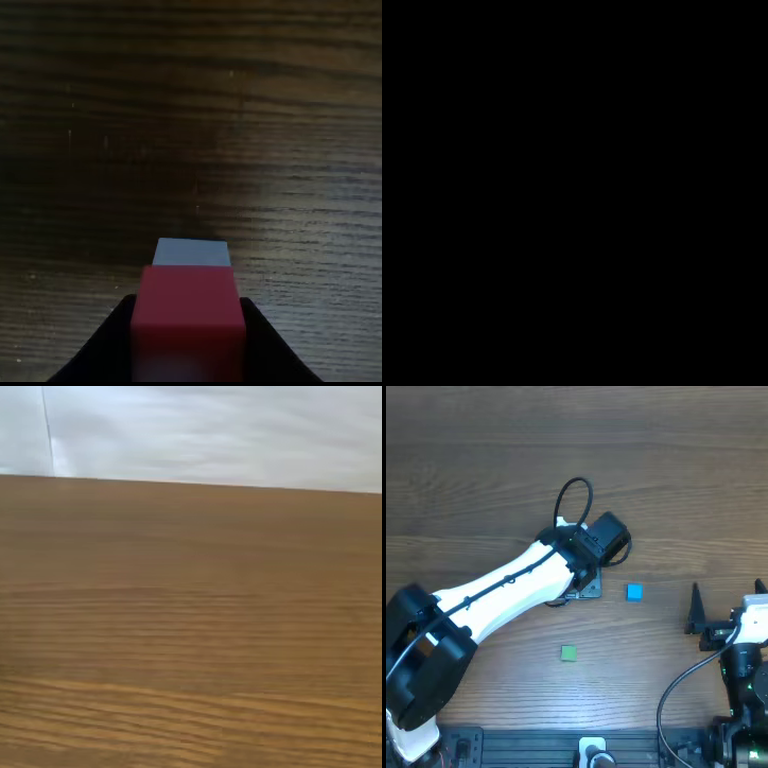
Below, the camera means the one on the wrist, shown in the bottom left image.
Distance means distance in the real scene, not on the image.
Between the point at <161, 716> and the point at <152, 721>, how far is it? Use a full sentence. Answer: Measured point to point, the point at <152, 721> and the point at <161, 716> are 7 millimeters apart.
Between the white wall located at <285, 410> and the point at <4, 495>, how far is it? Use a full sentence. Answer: Measured point to point, the point at <4, 495> and the white wall located at <285, 410> are 399 millimeters apart.
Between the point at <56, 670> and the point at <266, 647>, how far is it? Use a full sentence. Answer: Measured point to point, the point at <266, 647> and the point at <56, 670> are 170 millimeters apart.
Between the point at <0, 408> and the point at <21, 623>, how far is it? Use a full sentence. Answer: Measured point to point, the point at <21, 623> and the point at <0, 408> are 371 millimeters apart.
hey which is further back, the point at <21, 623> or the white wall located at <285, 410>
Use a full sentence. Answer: Of the point at <21, 623> and the white wall located at <285, 410>, the more distant from the viewpoint is the white wall located at <285, 410>.
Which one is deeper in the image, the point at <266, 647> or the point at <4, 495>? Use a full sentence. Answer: Between the point at <4, 495> and the point at <266, 647>, the object deeper in the scene is the point at <4, 495>.
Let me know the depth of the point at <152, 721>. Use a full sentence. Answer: By my estimate, the point at <152, 721> is 293 millimeters from the camera.
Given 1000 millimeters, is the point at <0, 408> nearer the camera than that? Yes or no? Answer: Yes.
